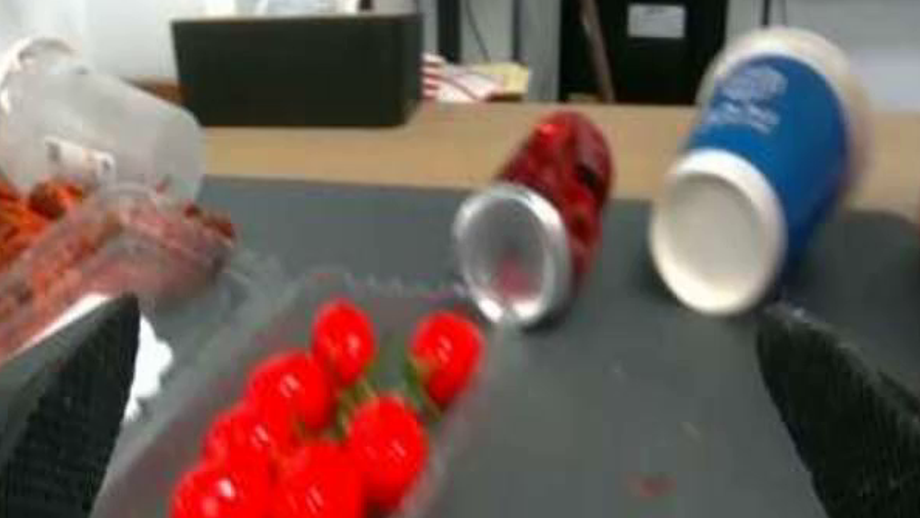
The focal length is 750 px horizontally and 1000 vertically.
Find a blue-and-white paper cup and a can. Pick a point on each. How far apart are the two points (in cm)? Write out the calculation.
Blue-and-white paper cup: at (768, 163), depth ≈ 34.9 cm
Can: at (527, 233), depth ≈ 34.7 cm
Difference across the image ≈ 11.7 cm
Depth difference = 34.9 - 34.7 = 0.2 cm
Straight-line distance = sqrt(difference across the image^2 + depth difference^2) = sqrt(11.7^2 + 0.2^2) = 11.7 cm
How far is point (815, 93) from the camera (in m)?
0.378
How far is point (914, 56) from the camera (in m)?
2.331
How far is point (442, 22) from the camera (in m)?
1.412
